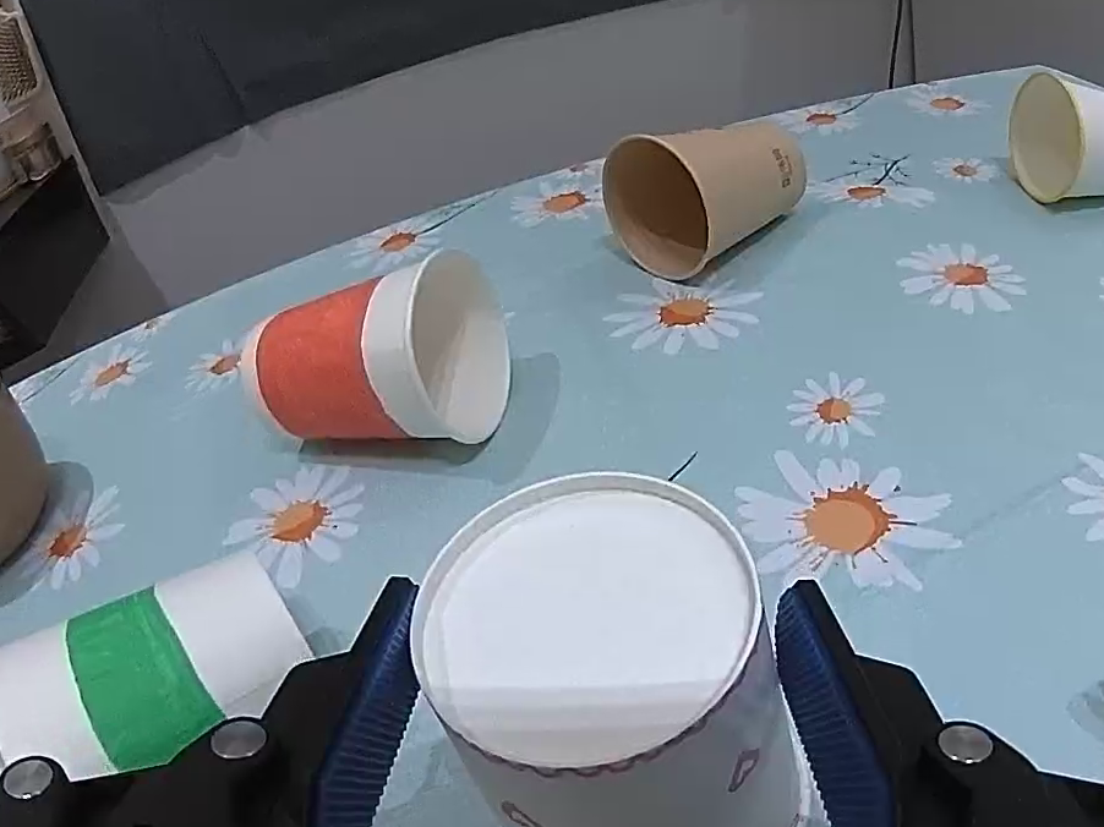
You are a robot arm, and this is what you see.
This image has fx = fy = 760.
> Would the left-right distance between the brown cup at (711,186) and the orange-banded paper cup at (405,352) start shrinking if the brown cup at (711,186) rolled toward the right of the picture?
no
> Would a gripper entering from the right border of the photo reach the green-banded paper cup at (113,689) sooner than one entering from the left border?
no
> To shrink the gap between the orange-banded paper cup at (405,352) and the brown cup at (711,186), which way in the picture should the orange-banded paper cup at (405,352) be slid, right or left?
right
> If someone viewed this photo upside down, would the orange-banded paper cup at (405,352) look lower than the green-banded paper cup at (113,689) to them?
yes
